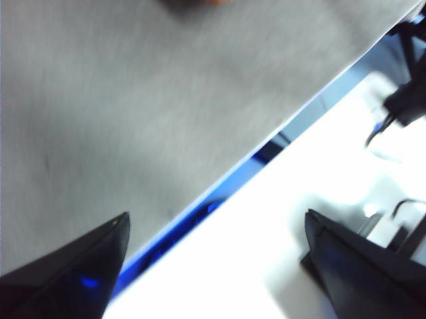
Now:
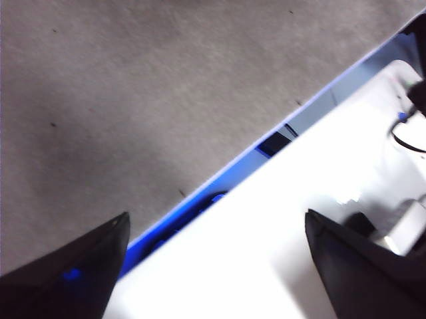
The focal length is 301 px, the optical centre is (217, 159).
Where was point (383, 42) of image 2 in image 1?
[357, 58]
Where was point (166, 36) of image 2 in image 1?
[152, 69]
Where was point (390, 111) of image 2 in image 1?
[366, 124]
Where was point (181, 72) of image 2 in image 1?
[167, 102]
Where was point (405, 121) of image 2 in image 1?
[382, 132]
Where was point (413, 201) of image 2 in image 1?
[382, 212]
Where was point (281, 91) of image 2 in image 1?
[262, 112]
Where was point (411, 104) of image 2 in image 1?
[386, 115]
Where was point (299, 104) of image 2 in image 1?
[280, 123]
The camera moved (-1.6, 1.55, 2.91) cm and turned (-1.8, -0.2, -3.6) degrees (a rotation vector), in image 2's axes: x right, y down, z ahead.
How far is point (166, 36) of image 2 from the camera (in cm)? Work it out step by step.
Match in image 1: (152, 69)
Lens distortion: small
Without the rotation = (152, 69) rotated by (1.8, 0.2, 3.6) degrees = (159, 55)
Parallax in y = 55 − 36 = 19 px
Pixels from centre = 55 − 159 = -104 px
Depth = (focal length × move down − pixels from centre × move ahead) ÷ parallax = (301 × 1.55 − (-104) × 2.91) ÷ 19 = (466.55 − (-302.64)) ÷ 19 = 769.19 ÷ 19 = 40.5 cm
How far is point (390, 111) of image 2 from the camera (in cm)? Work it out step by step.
Match in image 1: (366, 124)
Lens distortion: small
Without the rotation = (366, 124) rotated by (1.8, 0.2, 3.6) degrees = (370, 124)
Parallax in x = 370 − 390 = -20 px
Pixels from centre = 370 − 217 = 153 px
Depth = (focal length × move right − pixels from centre × move ahead) ÷ parallax = (301 × (-1.6) − 153 × 2.91) ÷ (-20) = (-481.6 − 445.23) ÷ (-20) = -926.83 ÷ (-20) = 46.3 cm
